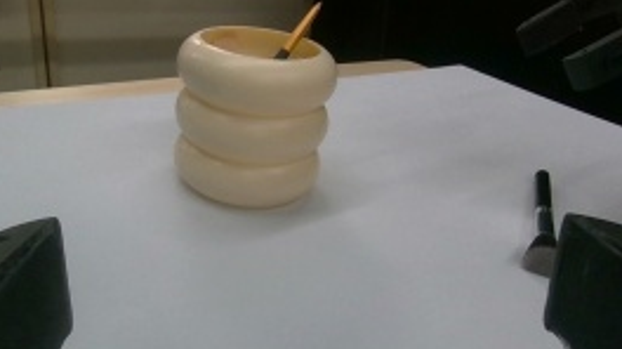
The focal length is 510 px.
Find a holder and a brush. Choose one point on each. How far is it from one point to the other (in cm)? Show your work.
Holder: pixel (253, 114), depth ≈ 30.0 cm
Brush: pixel (543, 225), depth ≈ 34.5 cm
Gap in the image plane ≈ 20.7 cm
Depth gap = 34.5 − 30.0 = 4.5 cm
Straight-line distance = √(gap in the image plane² + depth gap²) = √(20.7² + 4.5²) = 21.2 cm
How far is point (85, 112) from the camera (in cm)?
44.1
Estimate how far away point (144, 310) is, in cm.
24.8
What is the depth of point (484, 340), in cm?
25.6
